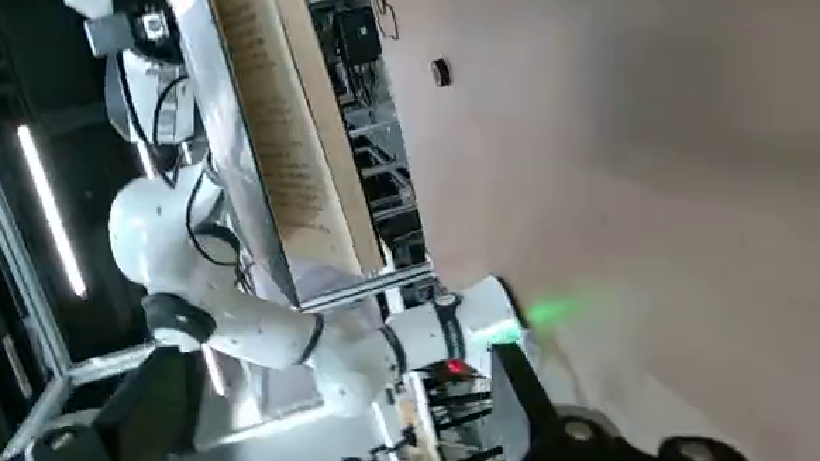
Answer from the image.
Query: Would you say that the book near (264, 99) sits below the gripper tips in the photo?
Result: no
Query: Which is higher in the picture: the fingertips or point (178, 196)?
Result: point (178, 196)
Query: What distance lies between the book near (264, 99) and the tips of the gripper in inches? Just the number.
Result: 6.8
